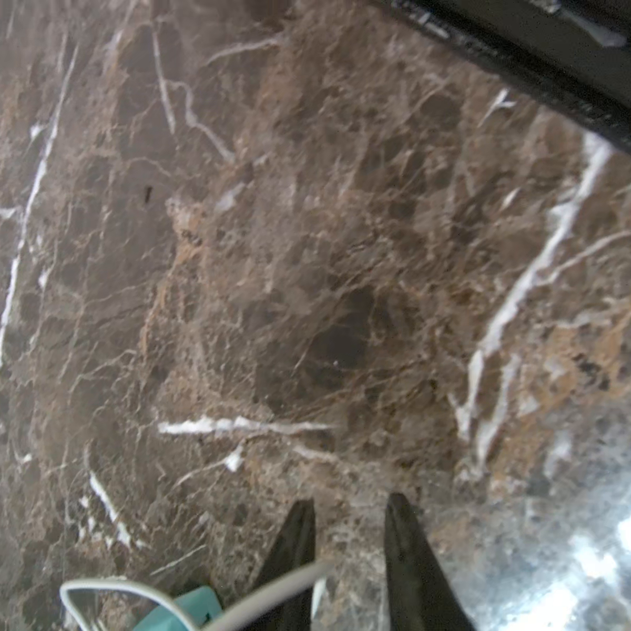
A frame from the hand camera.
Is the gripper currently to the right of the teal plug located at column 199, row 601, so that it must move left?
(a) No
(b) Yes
b
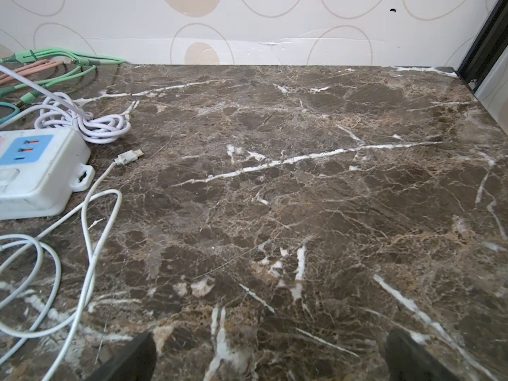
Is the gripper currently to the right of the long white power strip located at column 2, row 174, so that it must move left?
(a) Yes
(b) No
a
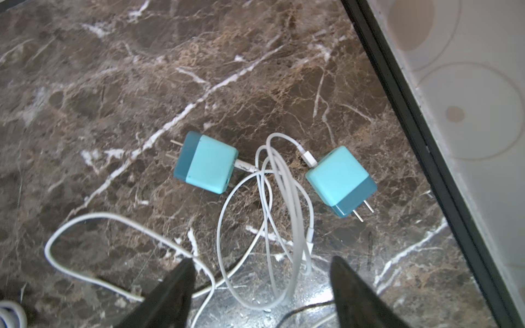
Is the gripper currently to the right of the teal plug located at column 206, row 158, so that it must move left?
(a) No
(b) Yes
b
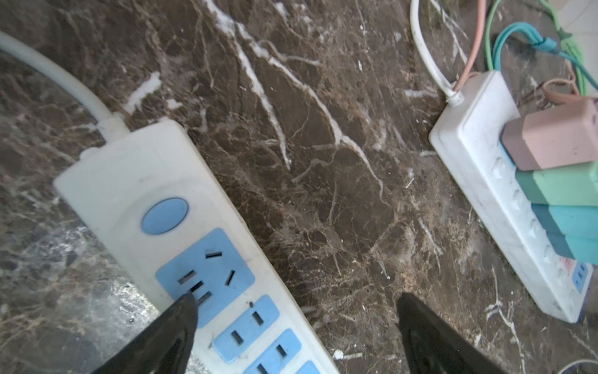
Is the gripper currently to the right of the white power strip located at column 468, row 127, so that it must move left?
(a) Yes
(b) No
b
